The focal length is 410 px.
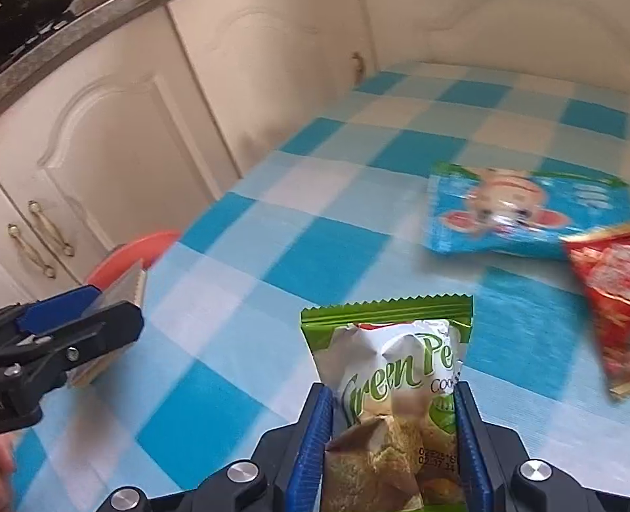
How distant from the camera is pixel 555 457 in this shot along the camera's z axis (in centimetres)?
11.7

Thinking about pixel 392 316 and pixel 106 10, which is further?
pixel 106 10

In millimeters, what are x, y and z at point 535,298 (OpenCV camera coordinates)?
(102, 19, 168)

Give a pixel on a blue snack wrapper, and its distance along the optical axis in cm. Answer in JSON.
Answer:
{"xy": [516, 213], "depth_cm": 19.1}

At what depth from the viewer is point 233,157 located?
861 mm

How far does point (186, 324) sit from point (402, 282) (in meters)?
0.12

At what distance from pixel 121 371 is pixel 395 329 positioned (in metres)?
0.18

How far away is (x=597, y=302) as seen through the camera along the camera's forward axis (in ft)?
0.47

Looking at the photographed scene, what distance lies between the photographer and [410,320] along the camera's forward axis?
0.13 metres

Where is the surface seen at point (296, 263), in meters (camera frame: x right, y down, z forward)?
(-0.011, 0.004, 0.231)

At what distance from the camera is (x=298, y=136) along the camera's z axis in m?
0.34

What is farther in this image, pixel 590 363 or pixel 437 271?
pixel 437 271

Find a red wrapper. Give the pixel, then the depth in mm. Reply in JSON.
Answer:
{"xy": [629, 306], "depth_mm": 132}

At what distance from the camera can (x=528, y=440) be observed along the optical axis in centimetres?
12.6

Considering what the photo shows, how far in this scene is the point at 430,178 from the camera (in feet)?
0.83

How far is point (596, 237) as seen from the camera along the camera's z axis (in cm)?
16.0

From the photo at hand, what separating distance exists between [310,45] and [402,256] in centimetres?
41.8

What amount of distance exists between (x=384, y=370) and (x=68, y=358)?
12.3 centimetres

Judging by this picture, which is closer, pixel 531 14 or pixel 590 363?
pixel 590 363
